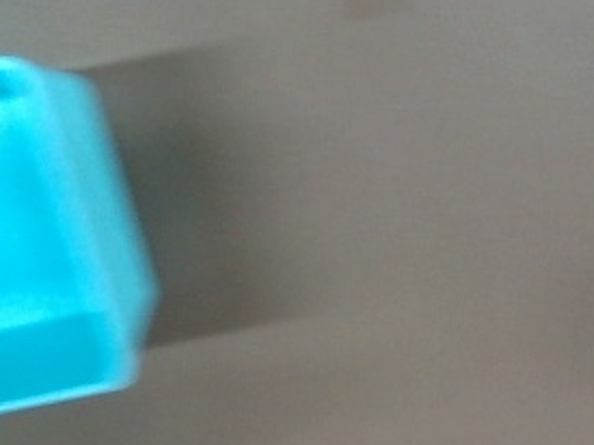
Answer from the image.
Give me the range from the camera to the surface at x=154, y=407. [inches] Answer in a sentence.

Its depth is about 13.9 inches.

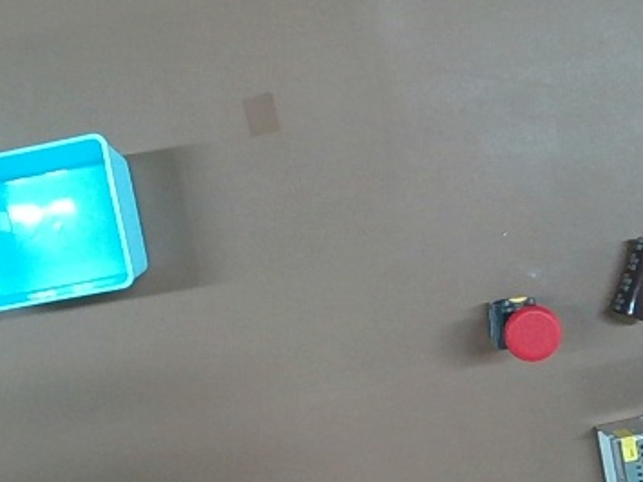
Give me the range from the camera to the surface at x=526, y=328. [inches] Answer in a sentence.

Its depth is about 18.6 inches.

